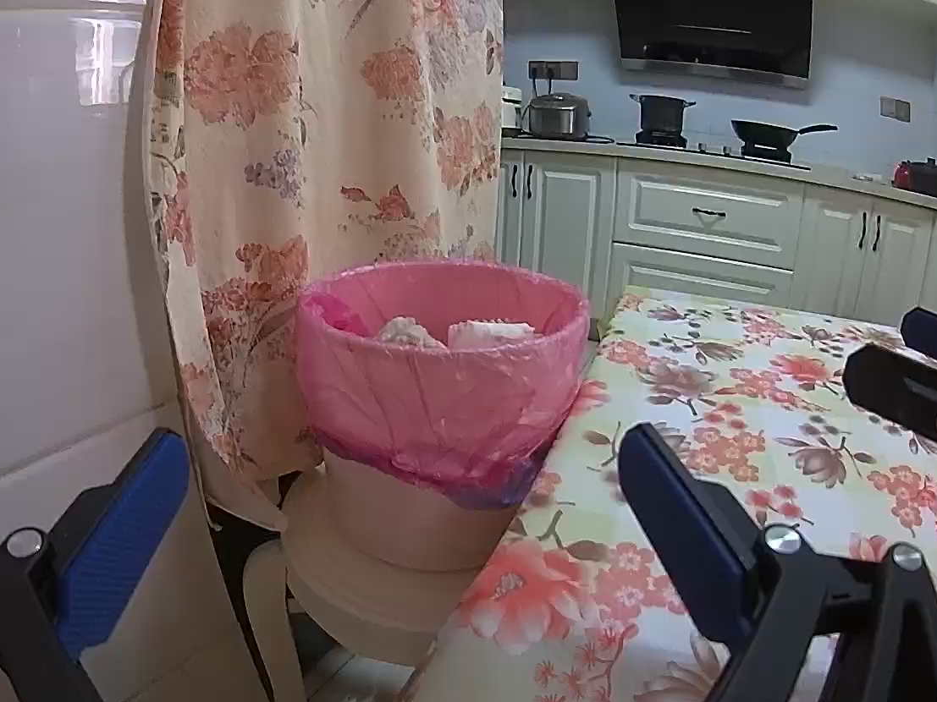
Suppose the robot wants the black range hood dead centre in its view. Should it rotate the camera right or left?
right

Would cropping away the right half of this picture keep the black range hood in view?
no

